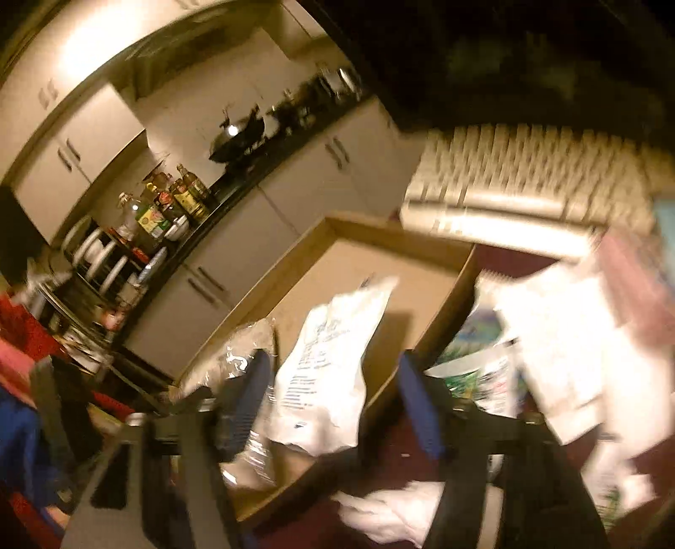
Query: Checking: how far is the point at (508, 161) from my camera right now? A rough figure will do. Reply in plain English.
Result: The picture puts the point at (508, 161) at a depth of 8 inches.
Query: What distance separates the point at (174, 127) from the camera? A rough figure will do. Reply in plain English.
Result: The depth of the point at (174, 127) is 38 inches.
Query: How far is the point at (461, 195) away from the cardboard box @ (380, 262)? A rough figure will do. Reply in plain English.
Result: Straight-line distance, the point at (461, 195) to the cardboard box @ (380, 262): 4 inches.
